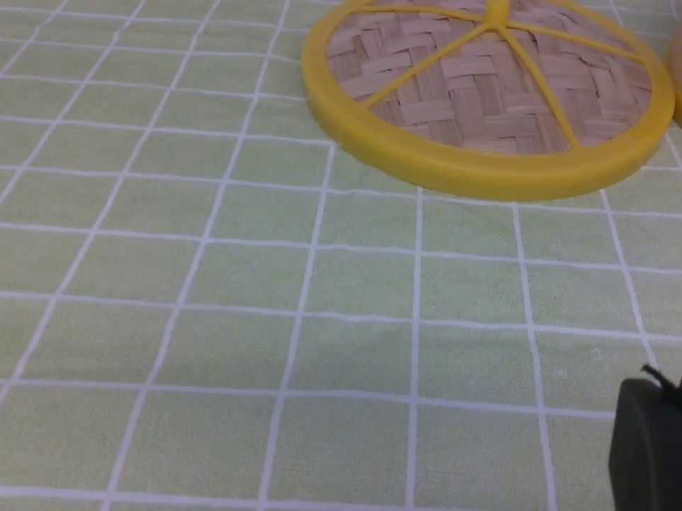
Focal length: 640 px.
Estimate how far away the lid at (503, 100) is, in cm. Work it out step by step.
True span ≈ 20.7 cm
Endpoints: (308, 100), (673, 100)
Span in pixels = 673 − 308 = 365 px
Depth = focal length × true span ÷ span in pixels = 640 × 20.7 ÷ 365 = 36.3 cm
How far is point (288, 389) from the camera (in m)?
0.233
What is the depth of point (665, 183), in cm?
34.4
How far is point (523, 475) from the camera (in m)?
0.218
